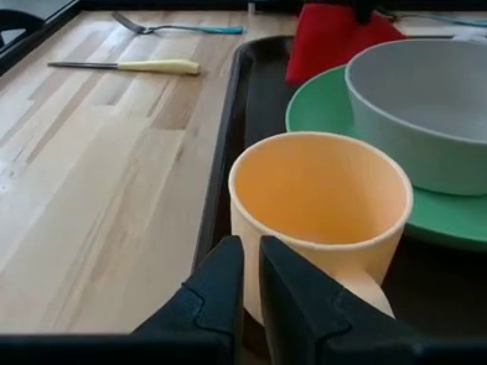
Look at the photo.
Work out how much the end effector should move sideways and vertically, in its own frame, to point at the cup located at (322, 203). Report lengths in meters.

It's 0.052 m right and 0.035 m down.

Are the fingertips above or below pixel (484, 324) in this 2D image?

The fingertips appear above pixel (484, 324) in the 2D image.

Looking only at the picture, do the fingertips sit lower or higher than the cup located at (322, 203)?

The fingertips are lower in the picture.

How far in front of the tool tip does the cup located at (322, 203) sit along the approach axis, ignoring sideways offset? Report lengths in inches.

Approximately 5.0 in.

